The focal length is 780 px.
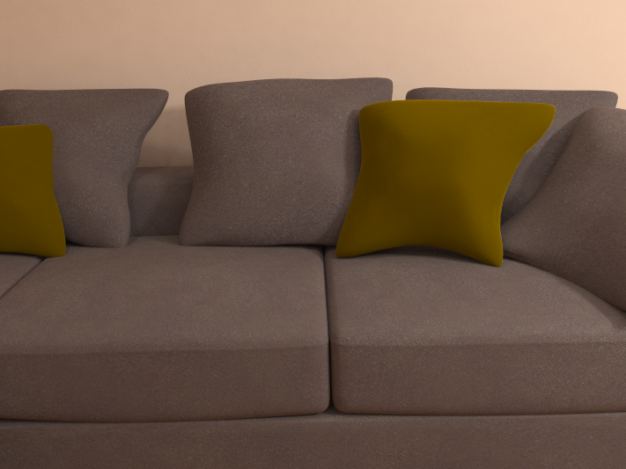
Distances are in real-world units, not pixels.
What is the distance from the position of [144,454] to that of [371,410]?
0.63 metres

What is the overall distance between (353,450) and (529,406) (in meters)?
0.48

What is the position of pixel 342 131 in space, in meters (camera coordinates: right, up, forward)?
(0.10, 0.36, 2.72)

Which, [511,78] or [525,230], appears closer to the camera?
[525,230]

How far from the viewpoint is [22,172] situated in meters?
2.72

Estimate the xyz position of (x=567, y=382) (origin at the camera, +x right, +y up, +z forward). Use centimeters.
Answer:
(66, -38, 207)

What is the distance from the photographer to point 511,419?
2.11 metres

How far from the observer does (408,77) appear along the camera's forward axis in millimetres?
3279

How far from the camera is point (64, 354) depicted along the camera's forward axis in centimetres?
204

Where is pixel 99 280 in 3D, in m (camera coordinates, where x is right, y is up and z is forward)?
(-0.65, -0.14, 2.38)

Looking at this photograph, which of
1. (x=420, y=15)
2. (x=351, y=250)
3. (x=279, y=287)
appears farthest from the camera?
(x=420, y=15)

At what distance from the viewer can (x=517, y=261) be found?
2418 millimetres

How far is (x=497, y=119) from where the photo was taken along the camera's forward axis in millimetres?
2469

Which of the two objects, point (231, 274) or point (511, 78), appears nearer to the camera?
point (231, 274)

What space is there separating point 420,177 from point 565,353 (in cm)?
70

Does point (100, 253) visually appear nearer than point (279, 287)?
No

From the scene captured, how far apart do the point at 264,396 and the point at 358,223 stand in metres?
0.73

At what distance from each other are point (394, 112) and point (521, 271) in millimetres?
669

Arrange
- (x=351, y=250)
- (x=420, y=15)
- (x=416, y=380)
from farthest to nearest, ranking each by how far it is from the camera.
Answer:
(x=420, y=15) > (x=351, y=250) > (x=416, y=380)

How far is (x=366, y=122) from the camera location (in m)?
2.66

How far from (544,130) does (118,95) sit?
1.57m

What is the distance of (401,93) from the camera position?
10.8 feet

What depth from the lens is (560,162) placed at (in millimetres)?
2503
